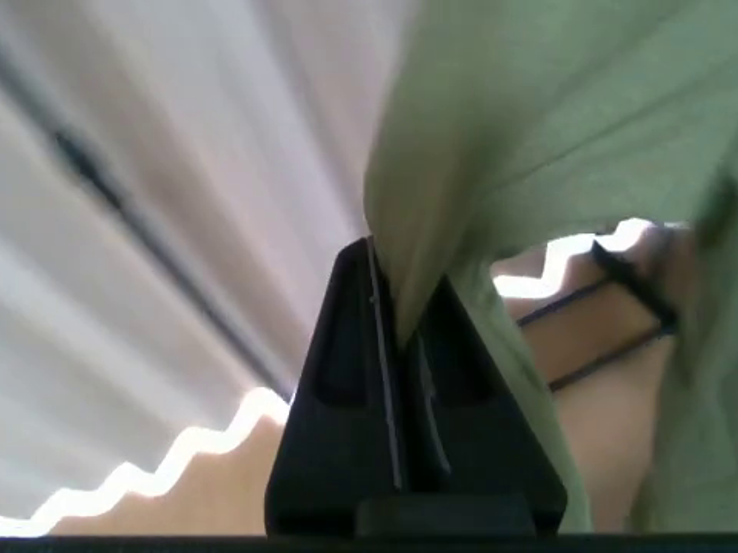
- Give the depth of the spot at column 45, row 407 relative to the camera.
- About 90.3 centimetres
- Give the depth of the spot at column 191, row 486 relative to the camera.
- About 113.0 centimetres
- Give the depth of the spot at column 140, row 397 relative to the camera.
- About 103.1 centimetres
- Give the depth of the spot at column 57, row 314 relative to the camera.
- About 78.5 centimetres
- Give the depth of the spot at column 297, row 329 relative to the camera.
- About 107.8 centimetres
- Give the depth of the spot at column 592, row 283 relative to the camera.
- About 112.0 centimetres
